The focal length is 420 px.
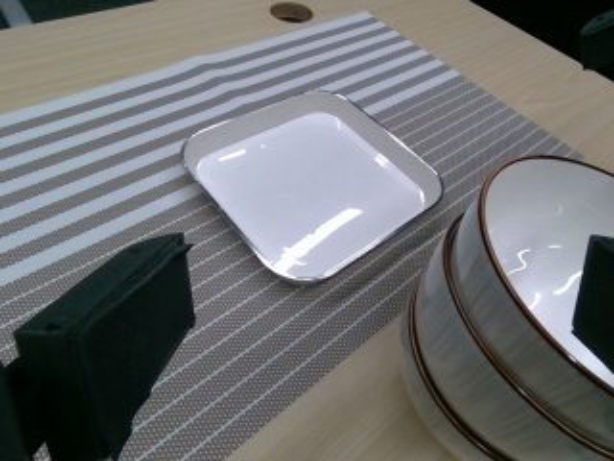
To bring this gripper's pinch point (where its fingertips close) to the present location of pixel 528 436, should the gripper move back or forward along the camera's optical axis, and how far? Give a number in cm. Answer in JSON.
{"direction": "forward", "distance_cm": 1.9}

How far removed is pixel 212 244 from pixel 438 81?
0.294 m

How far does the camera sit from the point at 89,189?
0.296m

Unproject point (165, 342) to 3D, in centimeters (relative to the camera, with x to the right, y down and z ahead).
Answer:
(-2.8, 2.2, 8.5)

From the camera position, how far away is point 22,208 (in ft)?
0.928

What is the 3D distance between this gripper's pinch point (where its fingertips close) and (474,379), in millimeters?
63

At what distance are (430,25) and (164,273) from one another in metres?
0.518

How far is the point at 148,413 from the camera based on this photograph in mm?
213

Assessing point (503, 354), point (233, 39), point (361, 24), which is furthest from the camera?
point (361, 24)

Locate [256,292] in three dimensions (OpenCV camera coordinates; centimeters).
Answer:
(-3.0, 3.8, 25.7)

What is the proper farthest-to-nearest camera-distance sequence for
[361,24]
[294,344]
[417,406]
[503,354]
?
[361,24] → [294,344] → [417,406] → [503,354]

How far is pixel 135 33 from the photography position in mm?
424

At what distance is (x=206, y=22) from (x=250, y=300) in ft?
1.100

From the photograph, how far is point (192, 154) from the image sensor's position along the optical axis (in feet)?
1.015

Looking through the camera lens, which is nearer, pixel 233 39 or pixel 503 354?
pixel 503 354

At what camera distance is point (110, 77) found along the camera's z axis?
0.375 metres

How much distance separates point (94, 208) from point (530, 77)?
449 millimetres

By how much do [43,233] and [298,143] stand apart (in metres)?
0.185

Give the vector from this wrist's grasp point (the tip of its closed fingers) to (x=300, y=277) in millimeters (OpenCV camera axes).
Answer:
(-24, 20, 133)

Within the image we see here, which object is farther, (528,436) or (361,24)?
(361,24)

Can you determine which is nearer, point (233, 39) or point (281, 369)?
point (281, 369)

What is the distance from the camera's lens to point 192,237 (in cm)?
27.8

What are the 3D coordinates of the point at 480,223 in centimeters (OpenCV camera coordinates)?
(5.9, -0.2, 13.7)

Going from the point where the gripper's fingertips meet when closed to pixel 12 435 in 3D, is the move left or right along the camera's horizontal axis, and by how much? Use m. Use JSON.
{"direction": "left", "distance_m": 0.058}

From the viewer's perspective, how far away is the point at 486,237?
0.133 m

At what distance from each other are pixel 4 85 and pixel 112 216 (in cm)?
17.4

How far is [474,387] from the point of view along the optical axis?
0.139 meters
